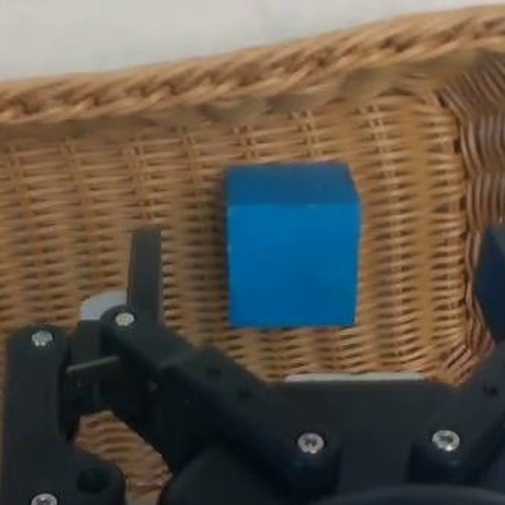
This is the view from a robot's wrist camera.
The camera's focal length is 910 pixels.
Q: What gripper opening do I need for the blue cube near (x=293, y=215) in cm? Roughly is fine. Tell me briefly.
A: I'd say 5 cm.
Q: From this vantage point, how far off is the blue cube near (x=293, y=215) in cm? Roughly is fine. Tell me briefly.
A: Its depth is about 33 cm.
